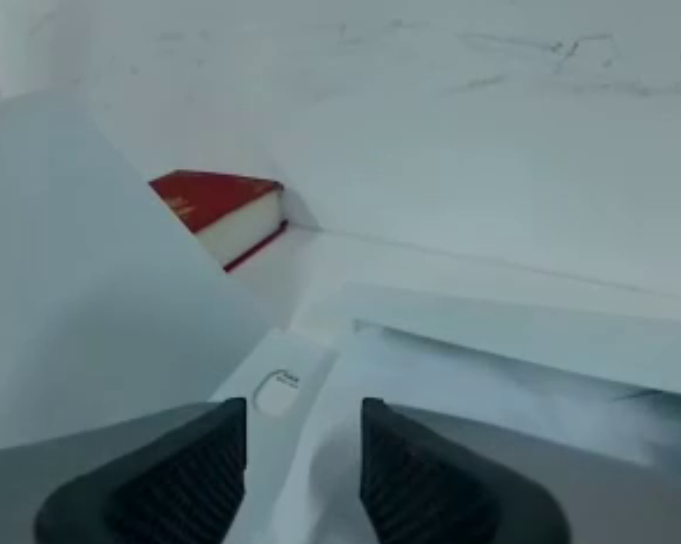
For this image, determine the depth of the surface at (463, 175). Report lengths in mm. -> The surface at (463, 175) lies at roughly 254 mm from the camera.
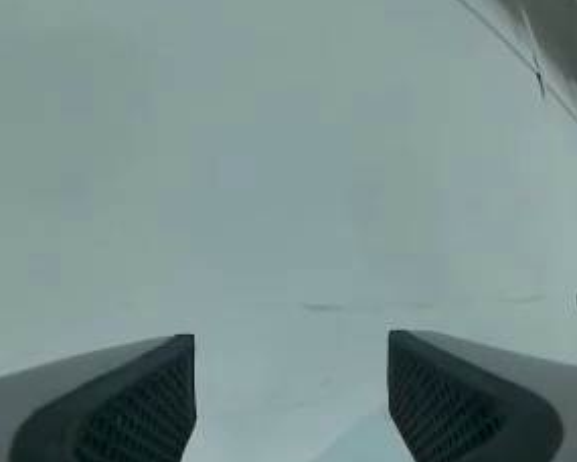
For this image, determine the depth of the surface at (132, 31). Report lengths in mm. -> The surface at (132, 31) lies at roughly 391 mm from the camera.
